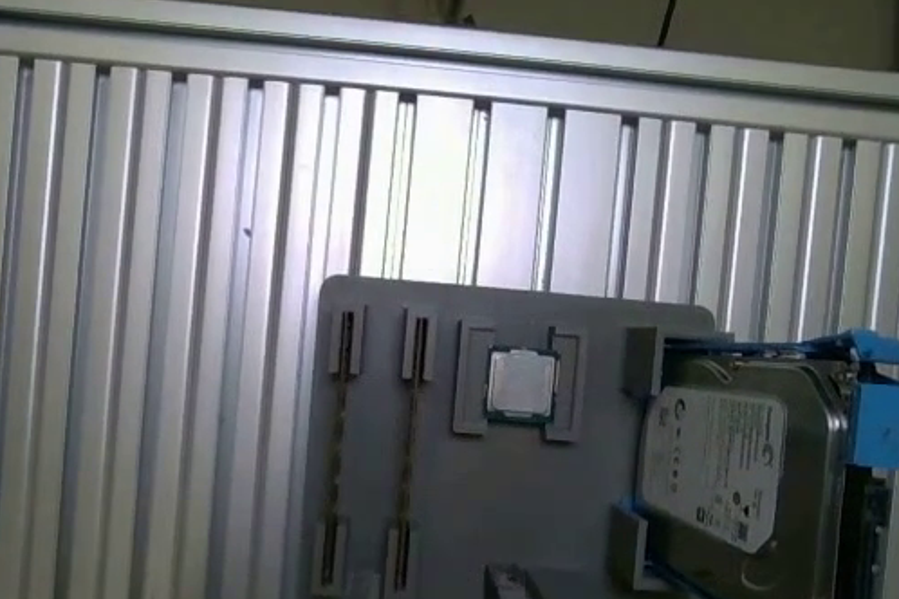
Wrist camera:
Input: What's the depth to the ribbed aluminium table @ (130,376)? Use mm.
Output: 371 mm.
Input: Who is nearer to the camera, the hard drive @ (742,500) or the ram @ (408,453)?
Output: The hard drive.
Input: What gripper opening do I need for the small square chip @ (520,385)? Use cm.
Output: 3 cm.
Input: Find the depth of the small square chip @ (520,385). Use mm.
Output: 355 mm.
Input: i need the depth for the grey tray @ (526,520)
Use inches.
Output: 14 in.
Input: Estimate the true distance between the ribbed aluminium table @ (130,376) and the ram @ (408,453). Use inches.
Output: 6 in.
